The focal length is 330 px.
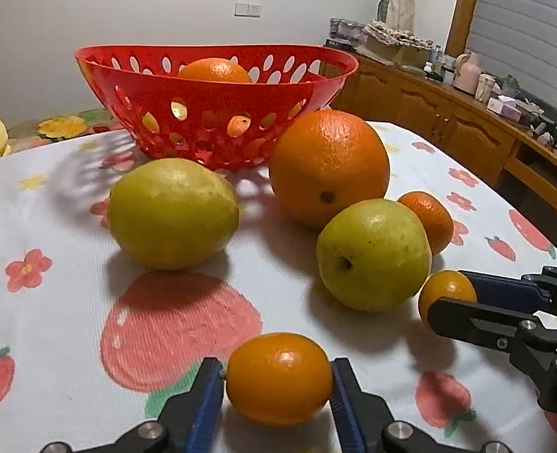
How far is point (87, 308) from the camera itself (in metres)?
0.146

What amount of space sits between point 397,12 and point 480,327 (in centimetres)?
230.6

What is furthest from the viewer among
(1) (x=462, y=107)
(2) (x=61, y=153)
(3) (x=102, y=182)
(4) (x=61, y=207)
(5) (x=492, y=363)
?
(1) (x=462, y=107)

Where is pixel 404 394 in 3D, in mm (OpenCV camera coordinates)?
(60, 76, 132)

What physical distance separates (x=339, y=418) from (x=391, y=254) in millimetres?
76

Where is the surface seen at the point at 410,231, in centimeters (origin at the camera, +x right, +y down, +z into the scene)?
(6.2, 0.1, 14.8)

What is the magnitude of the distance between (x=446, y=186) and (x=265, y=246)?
9.55 inches

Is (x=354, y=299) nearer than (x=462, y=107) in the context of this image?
Yes

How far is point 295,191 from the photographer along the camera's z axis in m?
0.189

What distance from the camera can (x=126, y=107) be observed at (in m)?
0.202

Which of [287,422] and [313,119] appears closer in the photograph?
[287,422]

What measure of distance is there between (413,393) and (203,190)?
140 mm

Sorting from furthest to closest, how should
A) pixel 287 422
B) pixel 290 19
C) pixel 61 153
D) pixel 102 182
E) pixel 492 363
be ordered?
pixel 290 19, pixel 61 153, pixel 102 182, pixel 492 363, pixel 287 422

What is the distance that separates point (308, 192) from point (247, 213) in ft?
0.208

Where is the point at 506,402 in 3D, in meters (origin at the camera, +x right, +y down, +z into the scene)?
(0.126, 0.090, 0.130)

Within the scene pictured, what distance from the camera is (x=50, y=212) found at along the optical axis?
207 millimetres

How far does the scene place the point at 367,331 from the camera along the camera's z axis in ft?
0.531

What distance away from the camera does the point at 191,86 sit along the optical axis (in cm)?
17.8

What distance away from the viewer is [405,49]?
1.572 meters

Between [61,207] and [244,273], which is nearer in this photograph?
[244,273]

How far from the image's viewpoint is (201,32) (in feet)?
5.913

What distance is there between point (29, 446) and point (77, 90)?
7.077ft

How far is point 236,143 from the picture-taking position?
239 millimetres
